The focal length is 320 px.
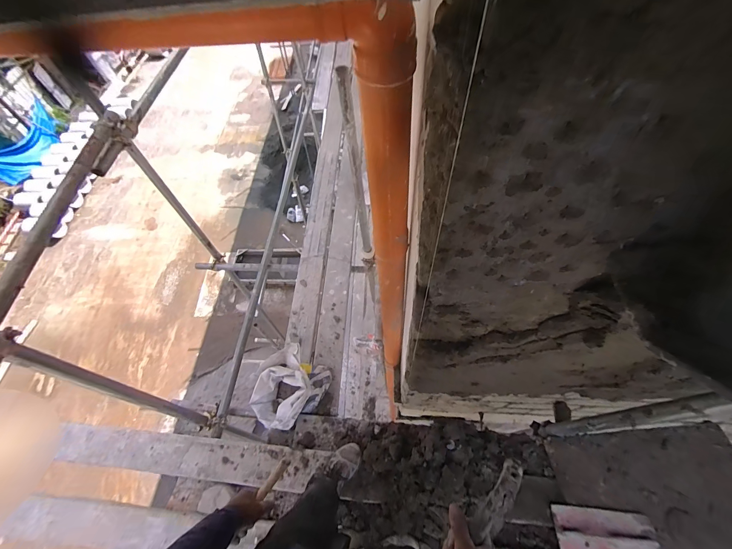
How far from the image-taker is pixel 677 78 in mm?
266

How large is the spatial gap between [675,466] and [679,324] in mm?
1122

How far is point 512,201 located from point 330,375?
1287 millimetres

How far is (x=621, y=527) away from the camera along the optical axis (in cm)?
95.5

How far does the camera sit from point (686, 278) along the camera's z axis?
0.407 meters

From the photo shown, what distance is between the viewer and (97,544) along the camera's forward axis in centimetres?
116.4

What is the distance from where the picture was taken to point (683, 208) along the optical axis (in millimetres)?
375

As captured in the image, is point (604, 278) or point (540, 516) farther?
point (540, 516)

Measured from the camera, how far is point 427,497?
3.603 ft

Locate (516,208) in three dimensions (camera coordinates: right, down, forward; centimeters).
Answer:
(19.4, -8.5, 40.8)

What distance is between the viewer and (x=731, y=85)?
0.849 ft

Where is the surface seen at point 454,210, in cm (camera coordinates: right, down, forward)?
(11.7, -8.5, 41.7)

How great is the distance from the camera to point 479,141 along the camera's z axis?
0.332 m

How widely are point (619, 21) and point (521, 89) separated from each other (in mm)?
75

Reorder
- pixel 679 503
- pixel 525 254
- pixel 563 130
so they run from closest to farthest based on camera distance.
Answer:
pixel 563 130, pixel 525 254, pixel 679 503

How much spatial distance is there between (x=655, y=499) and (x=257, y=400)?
1.522 m

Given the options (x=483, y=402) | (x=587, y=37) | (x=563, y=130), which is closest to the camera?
(x=587, y=37)

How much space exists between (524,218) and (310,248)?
5.118 ft

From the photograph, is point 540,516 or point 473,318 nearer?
point 473,318

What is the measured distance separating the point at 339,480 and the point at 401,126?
3.856 feet

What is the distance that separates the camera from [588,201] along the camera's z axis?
0.383m

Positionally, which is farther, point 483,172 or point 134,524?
point 134,524

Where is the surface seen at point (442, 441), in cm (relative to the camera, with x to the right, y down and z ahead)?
(28.6, 62.8, 118.3)
